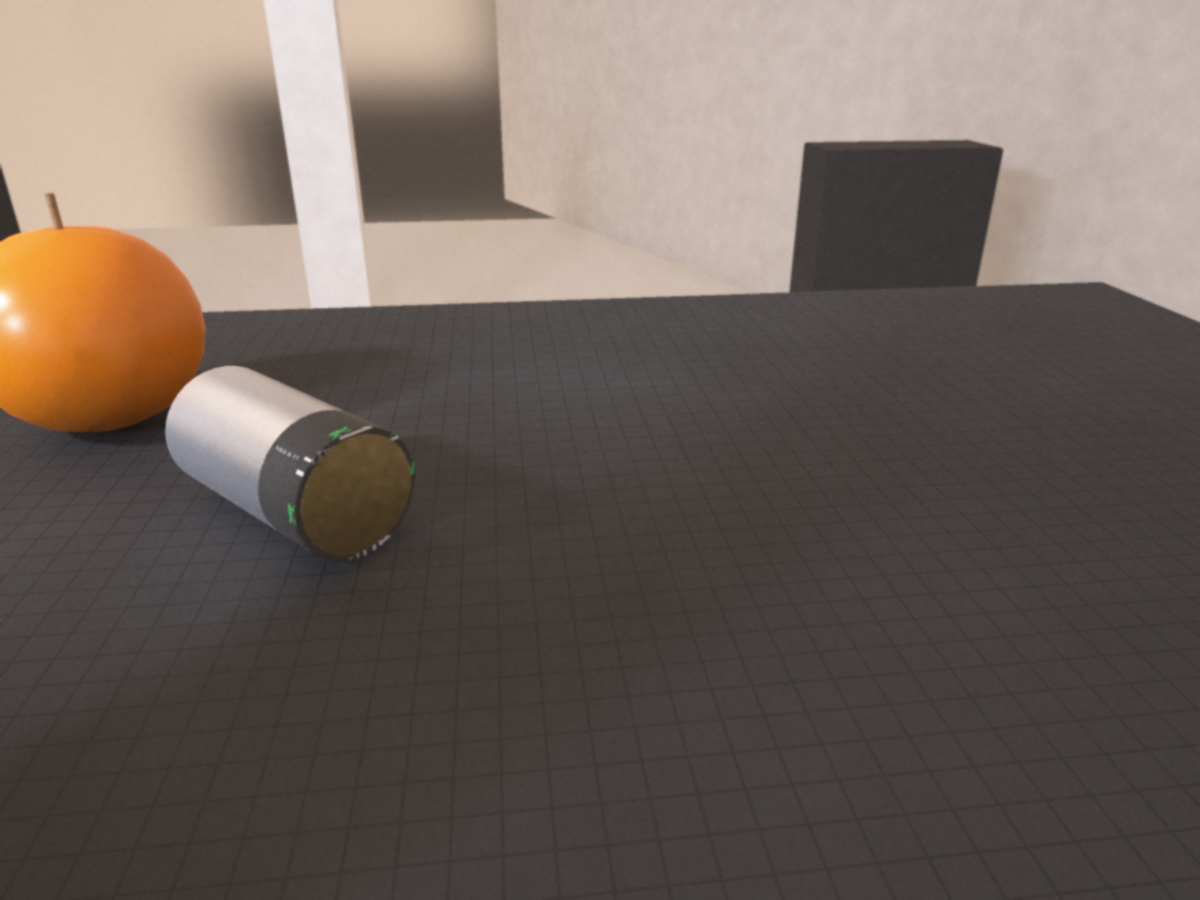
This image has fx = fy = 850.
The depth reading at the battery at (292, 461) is 18.9 cm.
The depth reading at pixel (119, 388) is 24.6 cm.
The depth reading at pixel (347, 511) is 19.7 cm.
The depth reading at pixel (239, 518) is 22.1 cm.
